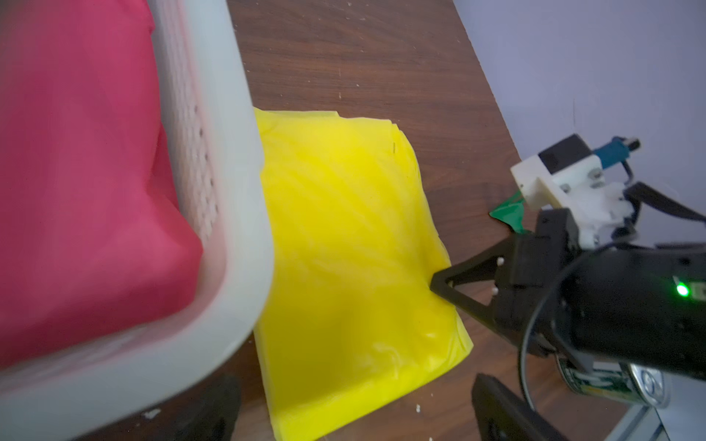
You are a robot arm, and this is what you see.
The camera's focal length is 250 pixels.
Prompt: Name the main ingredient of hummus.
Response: Chickpeas

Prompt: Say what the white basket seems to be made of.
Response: Plastic

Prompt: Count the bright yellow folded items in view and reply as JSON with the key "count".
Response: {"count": 1}

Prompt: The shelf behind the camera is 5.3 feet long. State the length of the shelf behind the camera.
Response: 5.3 feet

Prompt: Give the depth of the tin can at (611, 382) relative to the camera. I need it in centimeters.
Response: 22 centimetres.

Prompt: Is the folded yellow raincoat at (343, 248) more in the foreground than point (498, 22)? (Y/N)
Response: Y.

Prompt: Tell me the distance from the viewpoint to the folded red raincoat at (84, 172). I need it in centimeters.
Response: 9 centimetres.

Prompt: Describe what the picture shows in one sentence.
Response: A black robot gripper reaches towards a folded yellow item on a brown surface, beside a white basket holding something red.

